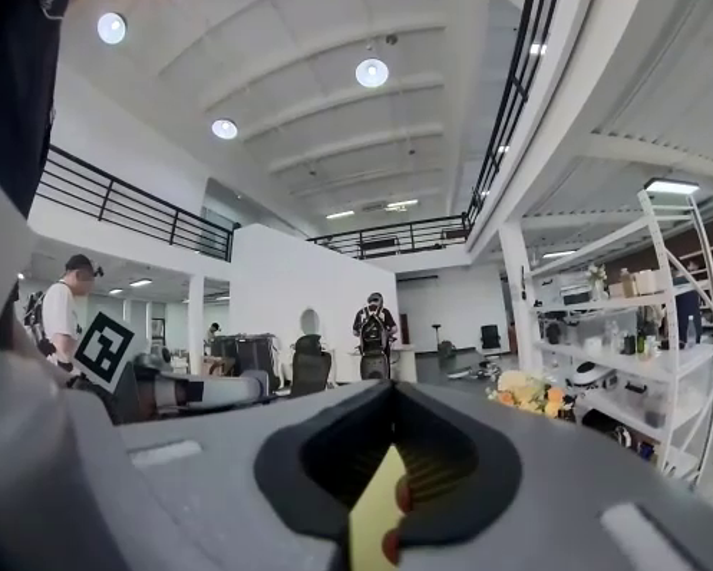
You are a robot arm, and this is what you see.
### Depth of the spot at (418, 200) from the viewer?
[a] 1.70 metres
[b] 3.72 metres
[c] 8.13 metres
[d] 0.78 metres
c

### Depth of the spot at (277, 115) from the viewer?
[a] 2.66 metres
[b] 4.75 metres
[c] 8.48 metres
b

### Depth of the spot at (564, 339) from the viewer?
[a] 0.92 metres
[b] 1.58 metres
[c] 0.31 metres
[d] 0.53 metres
b

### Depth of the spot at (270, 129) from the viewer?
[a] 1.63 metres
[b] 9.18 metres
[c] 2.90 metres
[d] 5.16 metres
d

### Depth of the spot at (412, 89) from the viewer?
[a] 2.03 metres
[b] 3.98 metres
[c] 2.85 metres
b

